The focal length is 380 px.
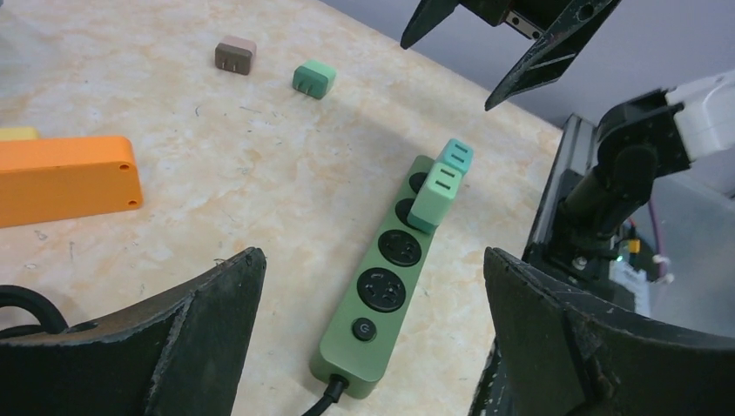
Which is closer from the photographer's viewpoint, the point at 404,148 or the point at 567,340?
the point at 567,340

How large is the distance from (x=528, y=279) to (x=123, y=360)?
0.326ft

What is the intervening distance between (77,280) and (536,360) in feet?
0.908

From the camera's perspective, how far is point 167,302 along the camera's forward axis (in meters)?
0.091

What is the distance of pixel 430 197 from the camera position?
295 millimetres

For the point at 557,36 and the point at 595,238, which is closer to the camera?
the point at 557,36

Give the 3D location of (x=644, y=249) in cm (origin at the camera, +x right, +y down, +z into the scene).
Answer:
(33.8, 5.0, 44.8)

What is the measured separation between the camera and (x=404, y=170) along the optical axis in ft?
1.394

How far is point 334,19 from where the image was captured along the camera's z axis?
67.3 centimetres

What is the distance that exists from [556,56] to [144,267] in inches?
12.91

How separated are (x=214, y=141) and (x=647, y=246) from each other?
514 millimetres

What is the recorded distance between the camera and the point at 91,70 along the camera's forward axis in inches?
15.38

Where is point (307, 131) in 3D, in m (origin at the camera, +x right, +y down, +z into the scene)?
(-0.067, -0.086, 0.423)

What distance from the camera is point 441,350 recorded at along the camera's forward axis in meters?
0.285

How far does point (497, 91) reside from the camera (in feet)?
0.851

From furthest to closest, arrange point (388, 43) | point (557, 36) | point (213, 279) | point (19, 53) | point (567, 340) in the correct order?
point (388, 43) → point (19, 53) → point (557, 36) → point (213, 279) → point (567, 340)

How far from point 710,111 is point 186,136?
46.6cm

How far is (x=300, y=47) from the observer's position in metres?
0.559

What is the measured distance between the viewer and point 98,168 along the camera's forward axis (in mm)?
256

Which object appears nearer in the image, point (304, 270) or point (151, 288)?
point (151, 288)

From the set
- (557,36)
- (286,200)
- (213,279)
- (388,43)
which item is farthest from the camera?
(388,43)

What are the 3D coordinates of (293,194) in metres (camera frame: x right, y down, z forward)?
(-0.068, -0.013, 0.352)

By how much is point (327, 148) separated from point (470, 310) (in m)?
0.223
